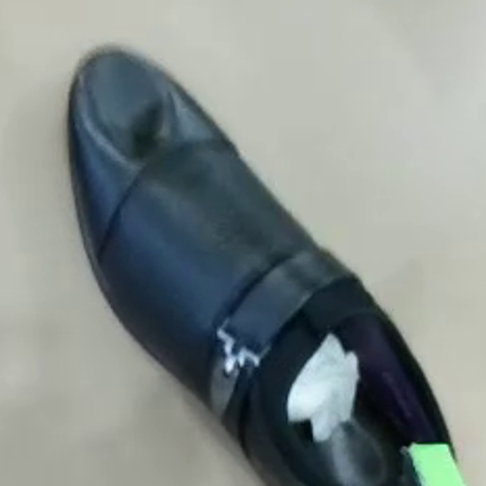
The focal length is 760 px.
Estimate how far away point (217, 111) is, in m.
0.407
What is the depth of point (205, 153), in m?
0.352
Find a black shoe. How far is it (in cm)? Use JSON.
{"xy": [213, 278], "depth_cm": 32.8}
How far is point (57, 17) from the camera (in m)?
0.388
